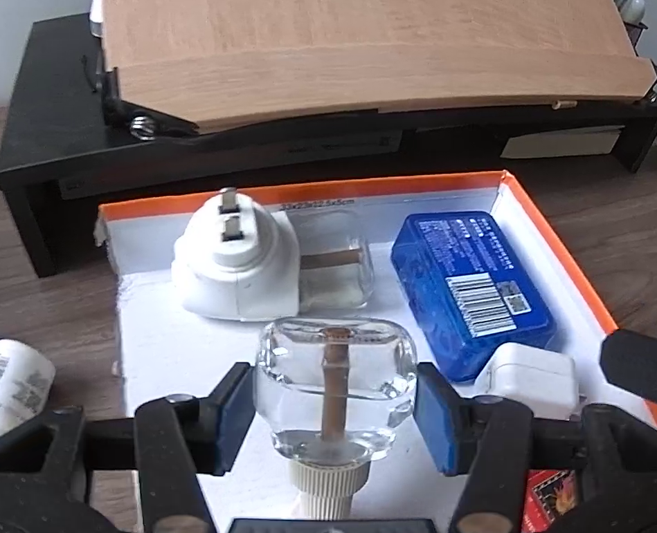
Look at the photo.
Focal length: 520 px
- I'd like to know the distance between the spot at pixel (527, 299) and the spot at pixel (335, 283). Measure in m.
= 0.096
- please estimate depth for the spot at pixel (635, 329)
Measure in m.
= 0.288
- What's the range from the camera to the spot at pixel (622, 139), in m?
= 0.404
- How far is the spot at pixel (622, 139) from the spot at pixel (184, 458), in m?
= 0.458
- How far away from the viewer does the spot at pixel (190, 513) sit, in m?
= 0.065
- I'd like the distance from the camera to the spot at pixel (527, 299). Measure in m.
= 0.244
- If you measured straight from the spot at pixel (635, 329) to the spot at pixel (1, 251) with a ruler, what would you get, in m?
= 0.394
- From where this photo was taken, how far away is the spot at pixel (335, 283), in m?
= 0.252
